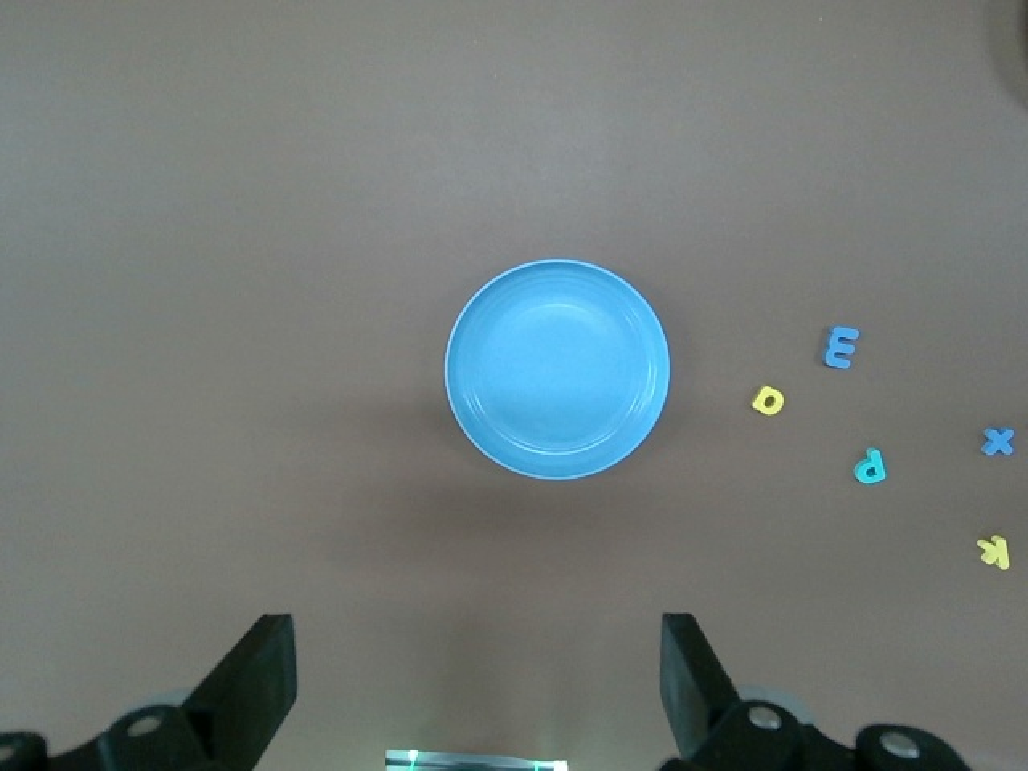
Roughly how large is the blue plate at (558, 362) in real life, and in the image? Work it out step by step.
Physical size ≈ 19.6 cm
Opposite edges: (478, 448), (635, 291)
Size in the image = sqrt((635 - 478)^2 + (448 - 291)^2) = 222 px
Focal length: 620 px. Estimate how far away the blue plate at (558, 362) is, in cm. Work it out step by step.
Depth = focal length * physical size / size in the image = 620 * 19.6 / 222 = 54.7 cm
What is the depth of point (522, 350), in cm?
56.4
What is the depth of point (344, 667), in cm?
64.3
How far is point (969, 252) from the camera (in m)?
0.542
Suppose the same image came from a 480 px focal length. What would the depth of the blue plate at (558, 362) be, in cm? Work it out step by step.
Depth = focal length * physical size / size in the image = 480 * 19.6 / 222 = 42.4 cm
